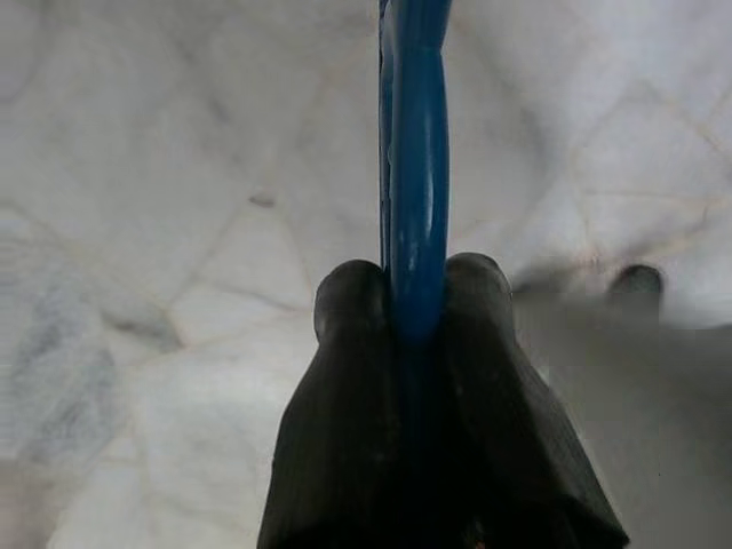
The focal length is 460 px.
1. hey which is further back, the surface at (256, 332) or the surface at (599, 166)
surface at (256, 332)
2. Could you estimate how far the surface at (556, 276) is from the camera? [millimeters] Roughly is fine.
588
3. The surface at (103, 407) vs the surface at (714, 132): is the first one farther from the camera?
yes
4. how far away is the surface at (103, 407) from the surface at (494, 174)
[millimeters] Roughly is fine.
644
5. How long would a straight line from the surface at (256, 332) to the surface at (556, 276) be? [millimeters] Roughly is fine.
408
